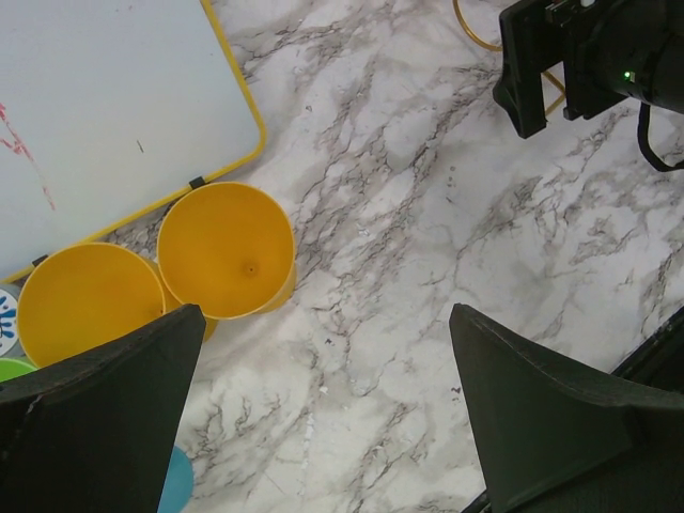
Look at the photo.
Q1. Is the yellow cup at column 226, row 251 at a distance of less than 100 millimetres from the tips of the gripper fingers? Reply YES or NO.
A1. NO.

